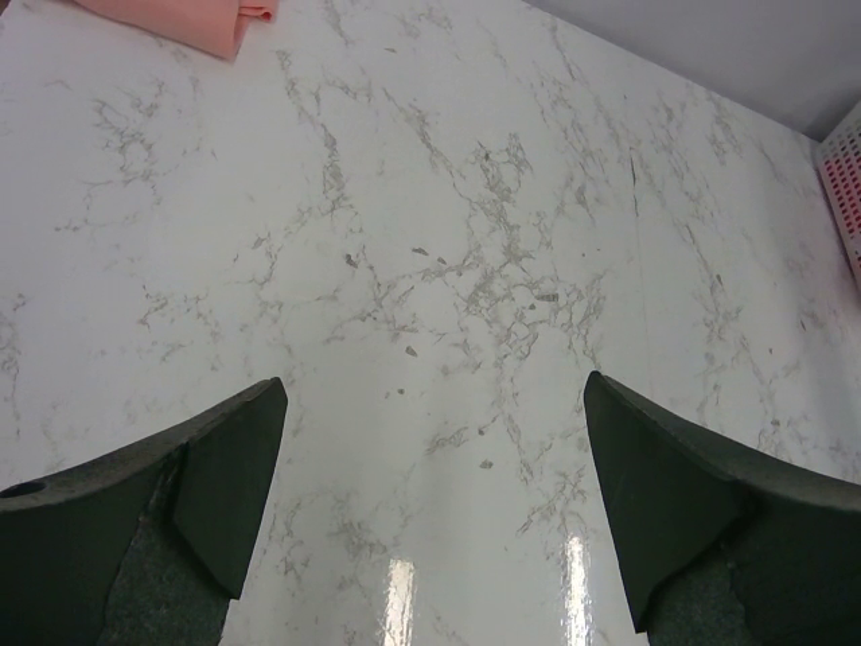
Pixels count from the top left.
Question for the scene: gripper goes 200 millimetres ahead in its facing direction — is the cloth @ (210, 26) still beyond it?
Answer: Yes
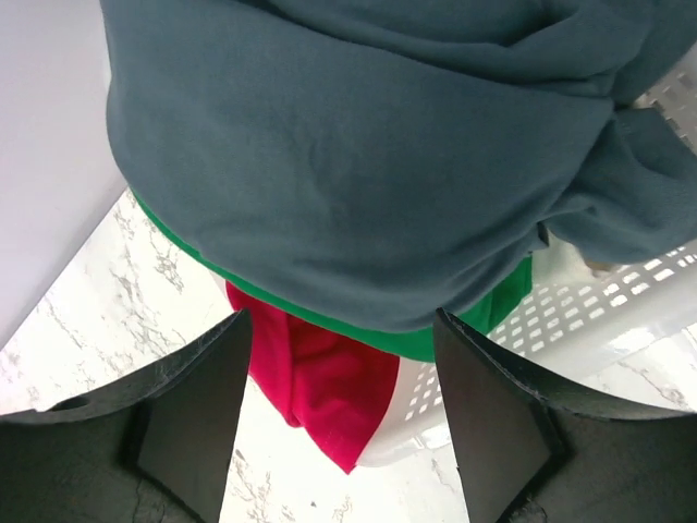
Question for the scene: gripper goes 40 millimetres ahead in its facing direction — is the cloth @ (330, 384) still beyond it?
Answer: No
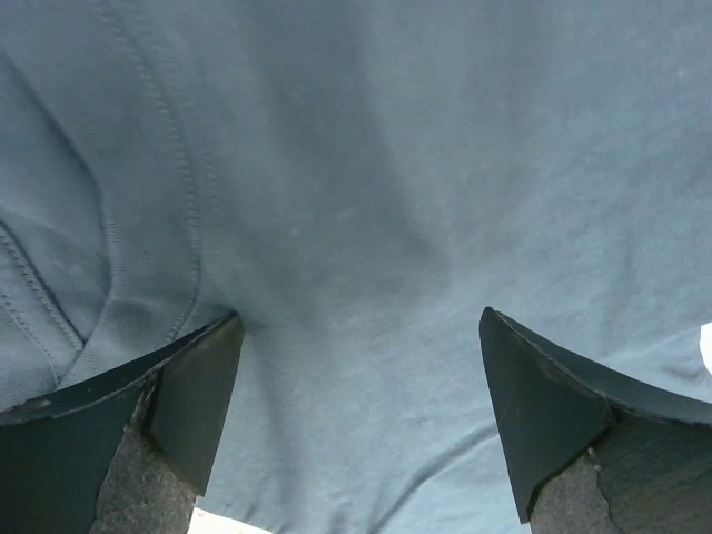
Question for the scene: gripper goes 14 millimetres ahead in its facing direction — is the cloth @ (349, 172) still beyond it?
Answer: Yes
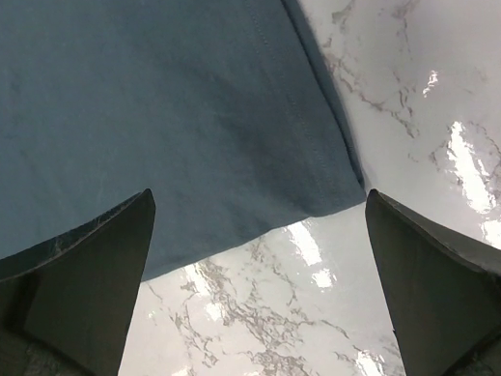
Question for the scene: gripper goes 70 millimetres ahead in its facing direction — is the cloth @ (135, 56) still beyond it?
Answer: Yes
